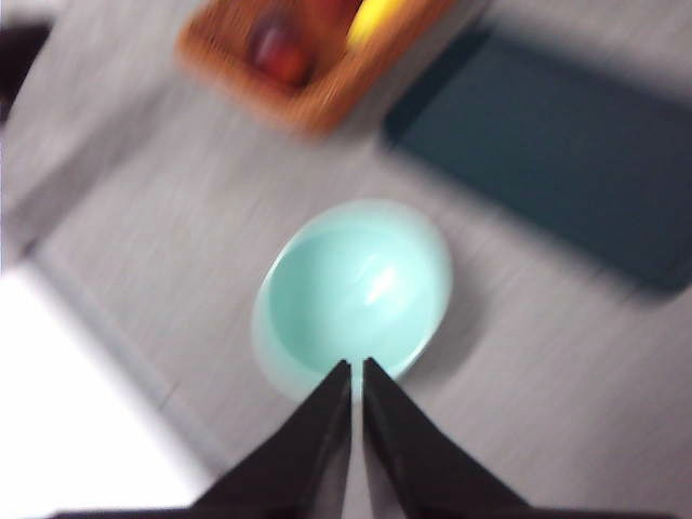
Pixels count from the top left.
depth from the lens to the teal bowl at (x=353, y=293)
I'd estimate 0.361 meters.
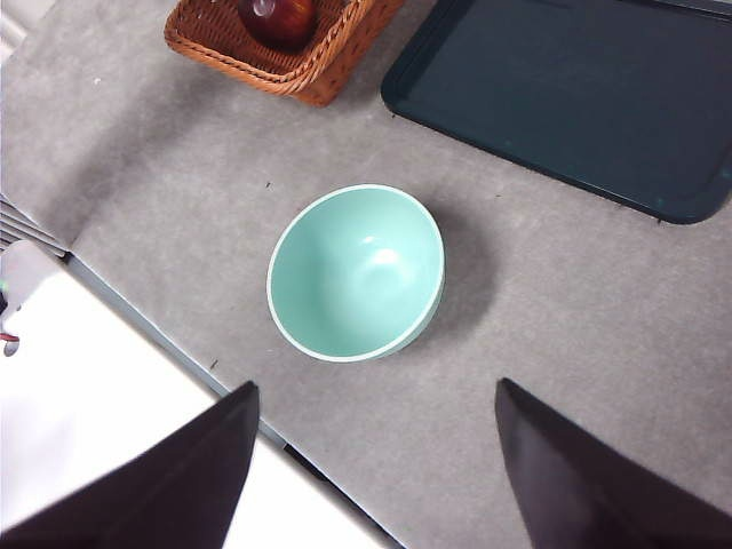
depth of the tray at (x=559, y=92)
I'd estimate 0.378 meters.
